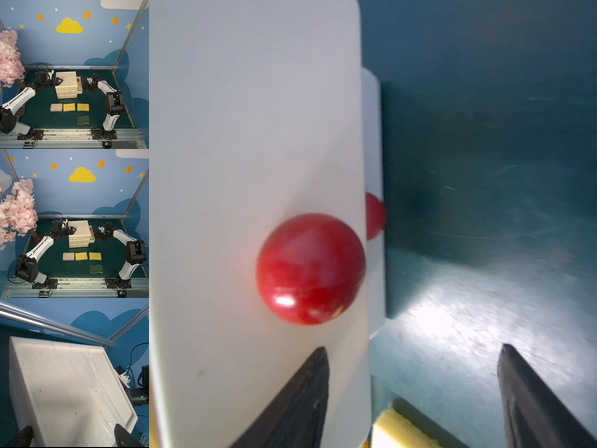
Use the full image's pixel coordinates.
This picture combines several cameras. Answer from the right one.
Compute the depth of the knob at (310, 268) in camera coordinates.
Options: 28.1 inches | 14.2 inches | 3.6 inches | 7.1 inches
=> 3.6 inches
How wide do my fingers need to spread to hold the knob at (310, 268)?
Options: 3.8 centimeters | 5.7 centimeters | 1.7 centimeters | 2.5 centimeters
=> 3.8 centimeters
